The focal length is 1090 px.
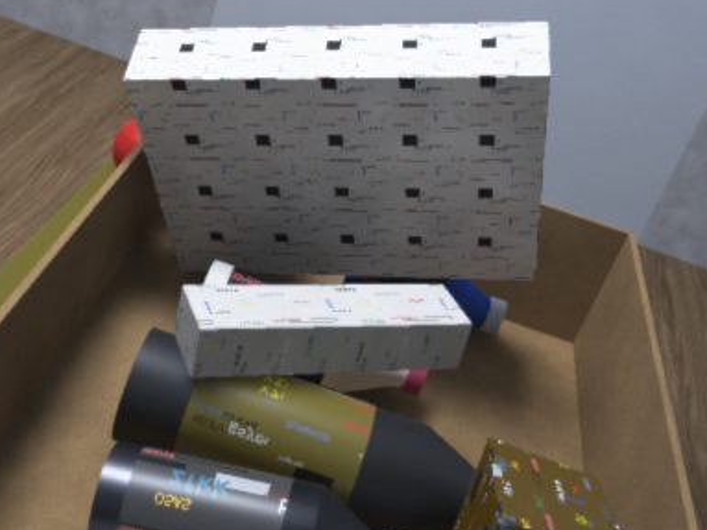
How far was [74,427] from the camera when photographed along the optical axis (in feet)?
2.280

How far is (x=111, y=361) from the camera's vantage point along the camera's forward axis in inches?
30.09

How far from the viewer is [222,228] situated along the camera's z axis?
2.775 feet

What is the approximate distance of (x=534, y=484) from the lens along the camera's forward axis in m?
0.576

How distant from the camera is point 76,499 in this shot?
0.644 metres

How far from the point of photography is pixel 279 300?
2.232 ft

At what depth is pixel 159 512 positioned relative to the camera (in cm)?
54.2

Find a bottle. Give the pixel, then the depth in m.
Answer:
[298, 438], 0.658 m

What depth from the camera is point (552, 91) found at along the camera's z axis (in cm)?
127.0

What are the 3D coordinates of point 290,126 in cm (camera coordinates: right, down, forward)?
(-4.4, -9.7, 75.7)

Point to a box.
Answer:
[318, 329]
